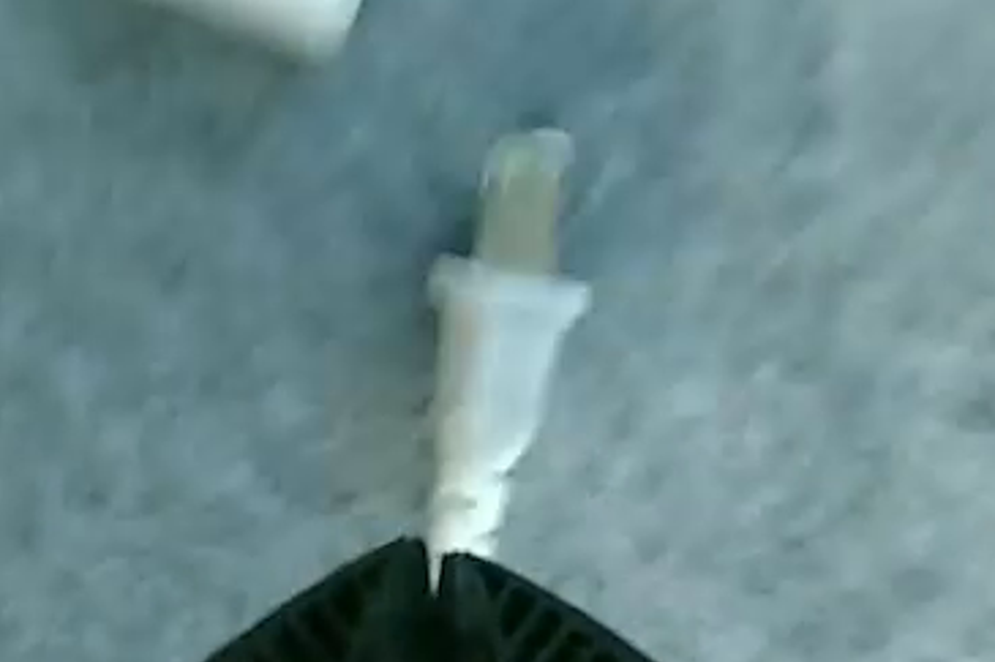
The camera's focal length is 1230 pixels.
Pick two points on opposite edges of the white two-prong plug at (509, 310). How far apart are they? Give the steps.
Physical size ≈ 4.8 cm
Edge pixels: (507, 500), (511, 135)
Size in pixels = √((511 - 507)² + (500 - 135)²) = 365 px
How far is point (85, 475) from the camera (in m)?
0.155
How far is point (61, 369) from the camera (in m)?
0.155
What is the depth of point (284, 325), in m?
0.158
